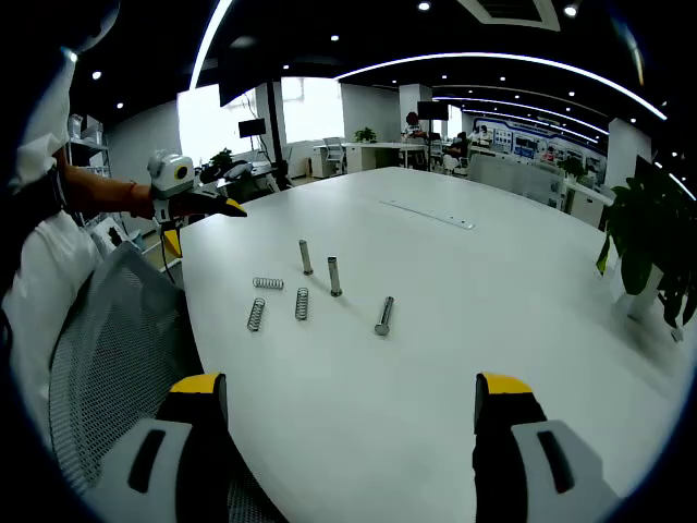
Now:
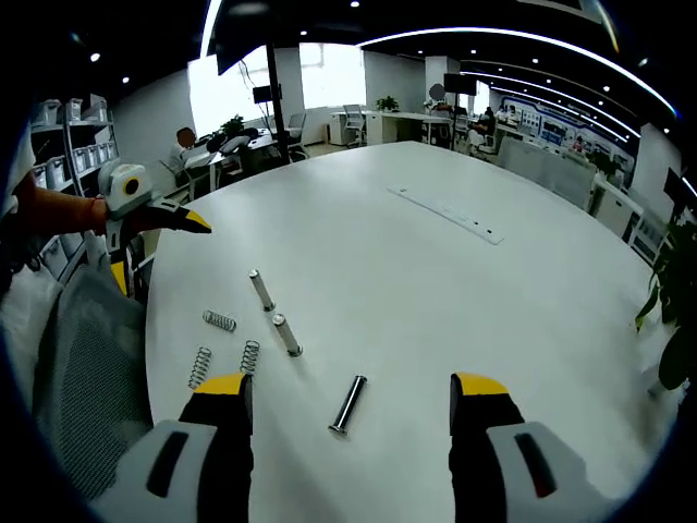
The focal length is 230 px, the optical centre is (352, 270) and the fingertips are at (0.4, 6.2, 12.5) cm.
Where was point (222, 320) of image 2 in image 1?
[271, 282]
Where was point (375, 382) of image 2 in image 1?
[400, 307]
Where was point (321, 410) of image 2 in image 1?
[365, 322]
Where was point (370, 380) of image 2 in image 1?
[397, 303]
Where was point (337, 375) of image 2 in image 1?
[371, 302]
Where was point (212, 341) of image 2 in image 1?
[264, 297]
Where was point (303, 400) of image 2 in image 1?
[349, 319]
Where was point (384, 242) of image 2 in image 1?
[386, 232]
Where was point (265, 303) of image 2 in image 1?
[305, 268]
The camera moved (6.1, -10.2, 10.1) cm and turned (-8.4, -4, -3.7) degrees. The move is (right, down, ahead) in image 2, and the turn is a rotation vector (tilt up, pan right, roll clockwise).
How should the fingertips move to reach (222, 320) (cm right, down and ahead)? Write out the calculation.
Same point in image 1: (271, 282)
Lens distortion: too large to triangulate
Estimated depth ≈ 25.0 cm
Right of the camera ≈ -16.2 cm
Down from the camera ≈ 6.3 cm
From the fingertips = (right, down, depth) - fingertips = (-16.2, 6.3, 25.0) - (0.4, 6.2, 12.5) = (-16.6, 0.1, 12.5) cm
Between the fingers? no
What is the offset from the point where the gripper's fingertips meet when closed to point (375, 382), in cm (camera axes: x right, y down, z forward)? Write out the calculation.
Same point in image 1: (400, 307)
Lens distortion: too large to triangulate
Estimated depth ≈ 19.9 cm
Right of the camera ≈ 2.1 cm
Down from the camera ≈ 10.7 cm
From the fingertips = (right, down, depth) - fingertips = (2.1, 10.7, 19.9) - (0.4, 6.2, 12.5) = (1.7, 4.5, 7.4) cm
Between the fingers? no
